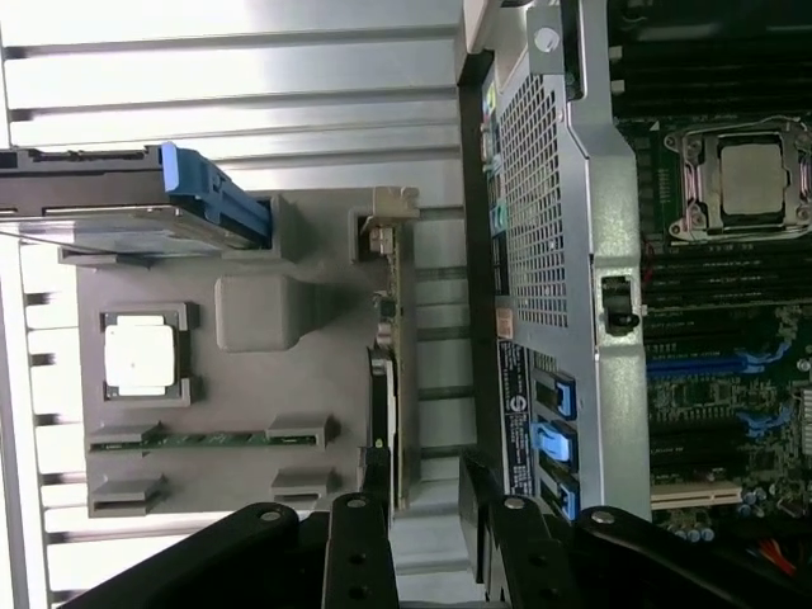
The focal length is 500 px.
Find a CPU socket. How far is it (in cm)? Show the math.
Location: (745, 170)
Edge pixels: (737, 124), (744, 239)
Apparent size = √((744 − 737)² + (239 − 124)²) = 115 px
Physical size ≈ 7.3 cm
Depth = focal length × physical size ÷ apparent size = 500 × 7.3 ÷ 115 = 31.7 cm
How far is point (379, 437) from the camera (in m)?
0.251
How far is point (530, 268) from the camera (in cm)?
23.7
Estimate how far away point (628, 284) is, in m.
0.165
